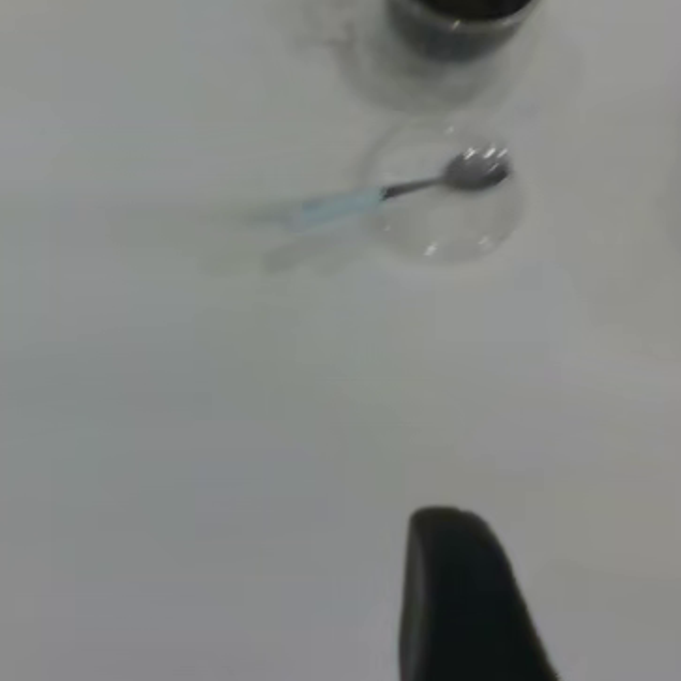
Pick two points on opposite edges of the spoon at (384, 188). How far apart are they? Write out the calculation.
True size: about 11.7 cm
Edge pixels: (299, 207), (508, 163)
Size in the image = sqrt((508 - 299)^2 + (207 - 163)^2) = 214 px
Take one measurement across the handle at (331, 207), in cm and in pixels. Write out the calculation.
True size: about 5.1 cm
Edge pixels: (293, 218), (384, 194)
Size in the image = sqrt((384 - 293)^2 + (218 - 194)^2) = 94 px
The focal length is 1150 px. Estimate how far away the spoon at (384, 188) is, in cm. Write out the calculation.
Distance = focal length * true size / size in the image = 1150 * 11.7 / 214 = 62.9 cm
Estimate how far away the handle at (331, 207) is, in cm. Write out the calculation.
Distance = focal length * true size / size in the image = 1150 * 5.1 / 94 = 62.4 cm
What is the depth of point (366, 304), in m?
0.586
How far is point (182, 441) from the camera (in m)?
0.550
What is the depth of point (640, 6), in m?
0.677
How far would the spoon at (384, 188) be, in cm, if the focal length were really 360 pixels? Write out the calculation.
Distance = focal length * true size / size in the image = 360 * 11.7 / 214 = 19.7 cm
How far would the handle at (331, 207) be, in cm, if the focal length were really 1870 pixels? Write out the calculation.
Distance = focal length * true size / size in the image = 1870 * 5.1 / 94 = 101.5 cm
